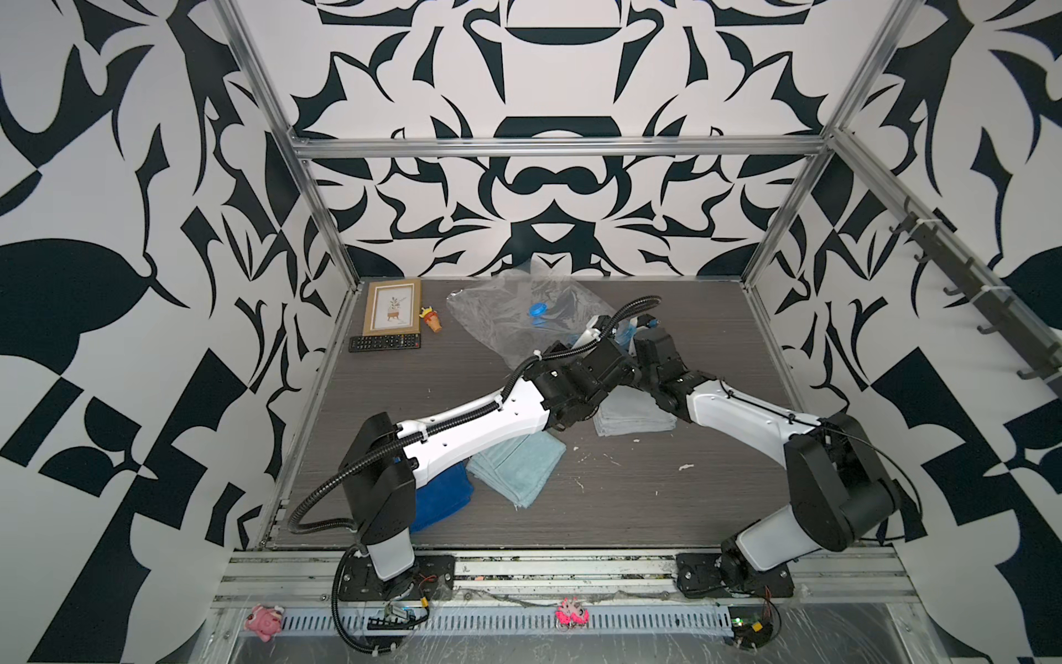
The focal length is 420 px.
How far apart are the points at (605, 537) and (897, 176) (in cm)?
86.4
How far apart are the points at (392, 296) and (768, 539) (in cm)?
100.0
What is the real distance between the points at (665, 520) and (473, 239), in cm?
82.7
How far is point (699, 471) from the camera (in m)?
0.882
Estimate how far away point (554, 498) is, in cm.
84.5
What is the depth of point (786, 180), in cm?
102.3
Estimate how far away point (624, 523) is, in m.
0.819
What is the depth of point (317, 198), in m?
1.030
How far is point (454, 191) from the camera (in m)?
1.048
